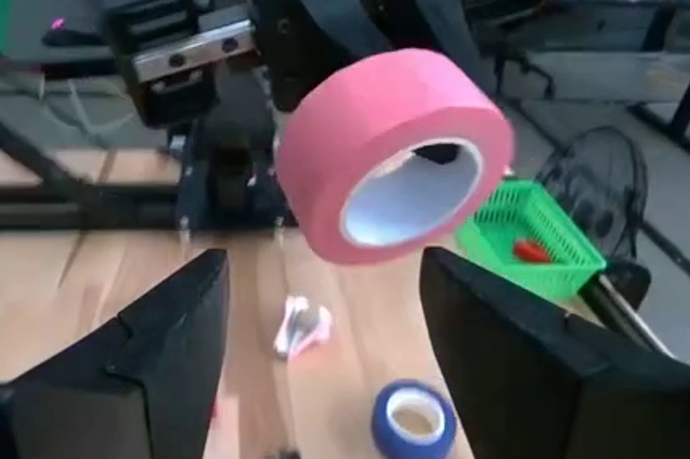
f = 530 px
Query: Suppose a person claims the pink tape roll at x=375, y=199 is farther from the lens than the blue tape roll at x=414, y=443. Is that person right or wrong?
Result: wrong
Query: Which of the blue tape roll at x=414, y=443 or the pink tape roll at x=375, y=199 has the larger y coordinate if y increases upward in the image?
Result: the pink tape roll
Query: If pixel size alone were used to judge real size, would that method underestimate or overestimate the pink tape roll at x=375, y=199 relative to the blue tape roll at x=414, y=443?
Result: overestimate
